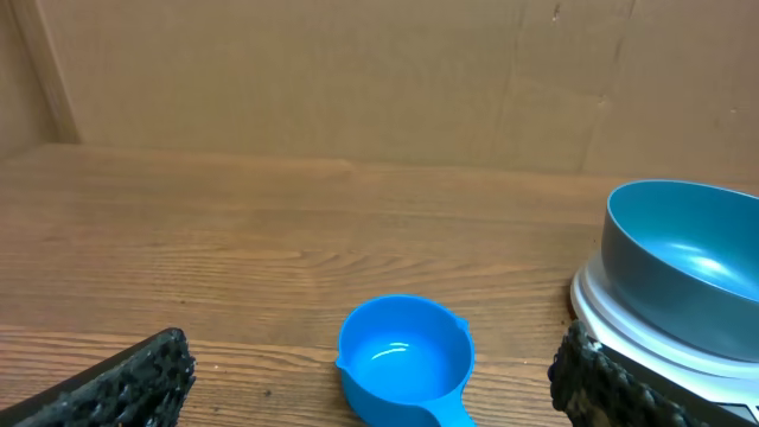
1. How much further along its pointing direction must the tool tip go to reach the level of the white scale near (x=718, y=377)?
11.6 centimeters
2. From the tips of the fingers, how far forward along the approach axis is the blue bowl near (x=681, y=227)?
24.1 centimeters
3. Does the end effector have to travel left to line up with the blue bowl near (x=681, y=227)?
No
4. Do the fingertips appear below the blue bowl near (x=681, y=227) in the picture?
Yes
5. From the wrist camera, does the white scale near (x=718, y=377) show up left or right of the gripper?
Right
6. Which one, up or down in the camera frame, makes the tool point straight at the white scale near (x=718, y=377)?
Down
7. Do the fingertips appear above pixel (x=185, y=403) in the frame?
Yes
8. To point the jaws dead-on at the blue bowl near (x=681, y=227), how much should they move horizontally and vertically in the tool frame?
Right 27.7 centimeters / down 9.3 centimeters
